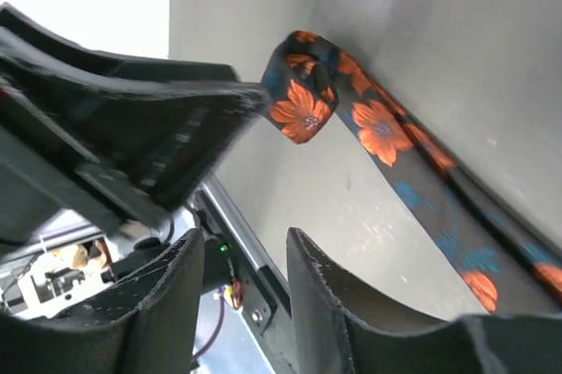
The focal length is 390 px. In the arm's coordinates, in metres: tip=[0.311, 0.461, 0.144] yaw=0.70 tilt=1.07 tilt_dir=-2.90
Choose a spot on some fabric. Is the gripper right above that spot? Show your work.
Fabric: at (508, 265)
Spot straight below the gripper: (430, 169)
Gap right in the picture ≈ 0.050 m
Gap up in the picture ≈ -0.029 m
Picture right, in the arm's axes = (cos(yaw), sin(yaw)) = (cos(0.70), sin(0.70)) = (0.765, 0.644)
Picture up, in the arm's axes = (-sin(yaw), cos(yaw)) = (-0.644, 0.765)
Move = gap right × picture right + gap up × picture up = 0.050 × (0.765, 0.644) + (-0.029) × (-0.644, 0.765) = (0.057, 0.010) m
Goal = tip + move = (0.311, 0.461) + (0.057, 0.010) = (0.368, 0.471) m
Length of the move = √(0.057² + 0.010²) = 0.058 m
Lined up (within 0.02 m)? 0.058 ≥ 0.02, so no
